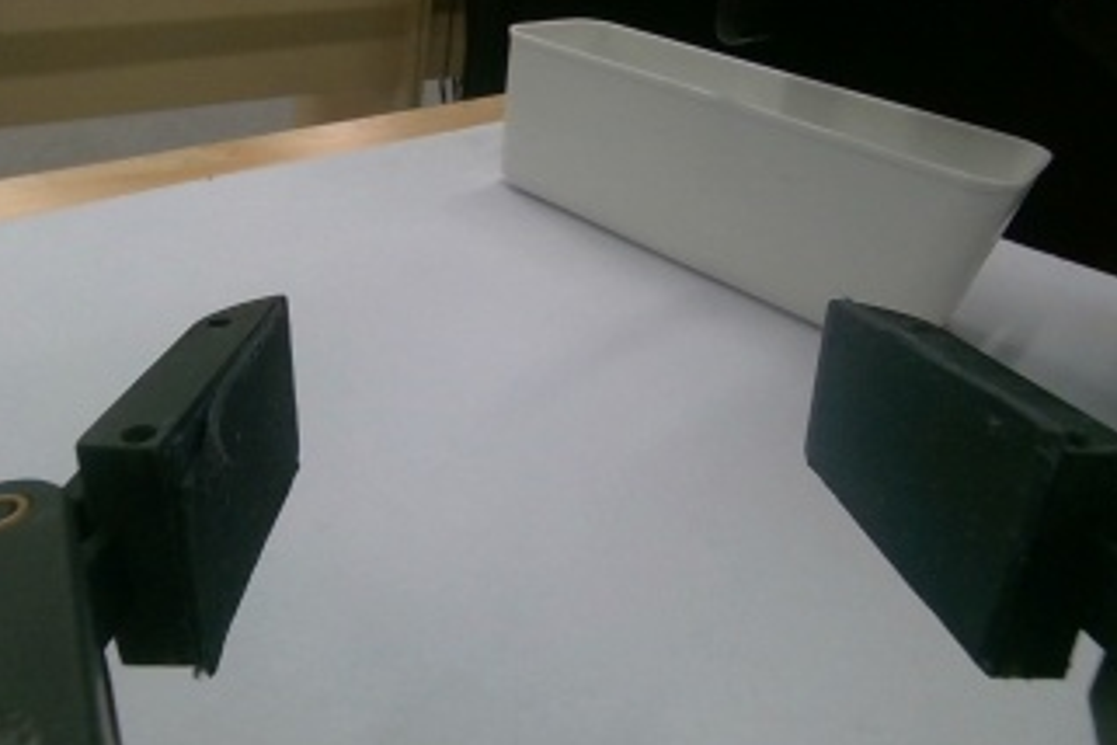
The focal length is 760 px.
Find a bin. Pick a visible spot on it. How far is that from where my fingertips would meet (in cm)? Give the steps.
Where the fingertips would meet: pixel (543, 351), depth ≈ 11.2 cm
Bin: pixel (763, 182), depth ≈ 36.7 cm
Forward = object depth - fingertip depth = 36.7 - 11.2 = 25.5 cm
Right of the fingertips ≈ 13.0 cm
Down from the fingertips ≈ -7.8 cm
Total distance = sqrt(forward^2 + right^2 + down^2) = sqrt(25.5^2 + 13.0^2 + (-7.8)^2) = 29.7 cm
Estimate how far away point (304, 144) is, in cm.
56.4
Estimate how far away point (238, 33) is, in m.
1.566
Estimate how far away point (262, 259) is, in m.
0.371
